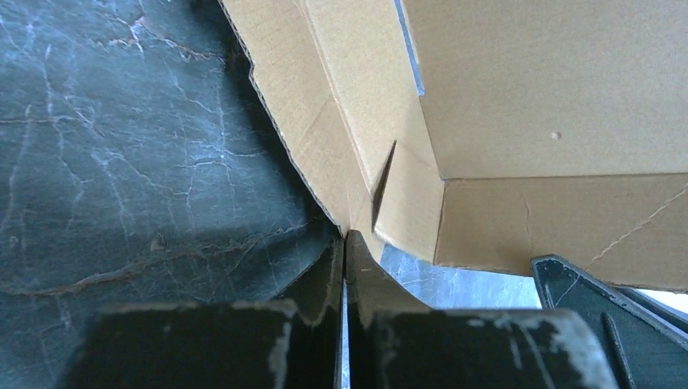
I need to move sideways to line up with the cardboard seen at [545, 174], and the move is 11.2 centimetres right.
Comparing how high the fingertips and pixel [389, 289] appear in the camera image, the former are higher.
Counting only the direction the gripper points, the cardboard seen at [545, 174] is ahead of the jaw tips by 5.2 centimetres.
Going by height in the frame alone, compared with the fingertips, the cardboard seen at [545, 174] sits higher.
